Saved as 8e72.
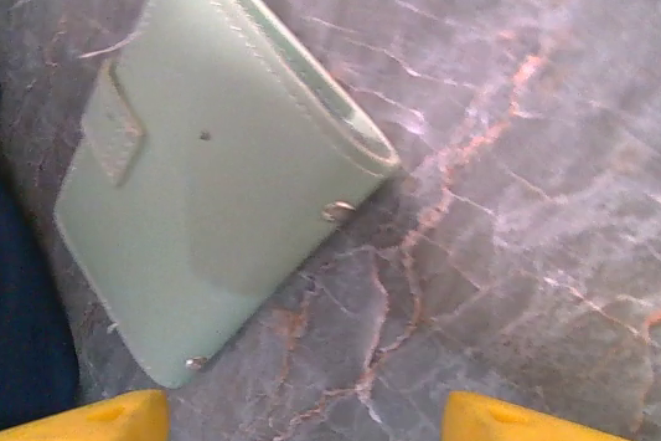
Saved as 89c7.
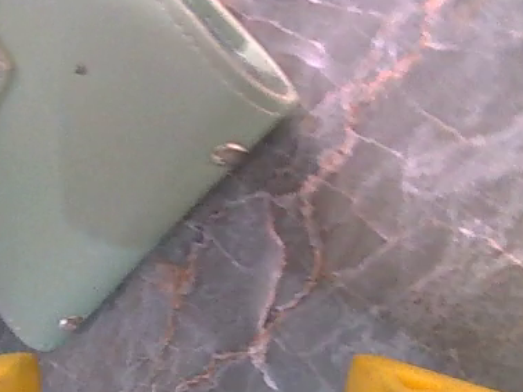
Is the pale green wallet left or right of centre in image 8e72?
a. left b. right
a.
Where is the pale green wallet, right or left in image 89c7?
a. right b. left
b.
